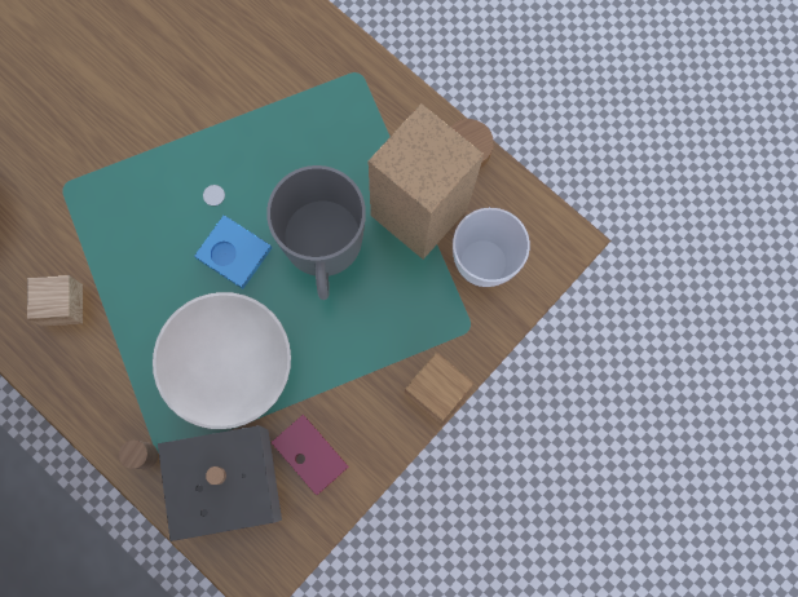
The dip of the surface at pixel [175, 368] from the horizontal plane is 50°.
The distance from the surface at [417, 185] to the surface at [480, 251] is 18.0 cm.
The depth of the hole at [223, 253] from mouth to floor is 0.8 cm.
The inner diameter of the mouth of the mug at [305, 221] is 8.9 cm.
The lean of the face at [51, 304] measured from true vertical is 90°.
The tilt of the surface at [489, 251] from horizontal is 1°.
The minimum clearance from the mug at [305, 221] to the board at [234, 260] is 1.2 cm.
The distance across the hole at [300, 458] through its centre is 1.1 cm.
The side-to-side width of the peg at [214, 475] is 1.6 cm.
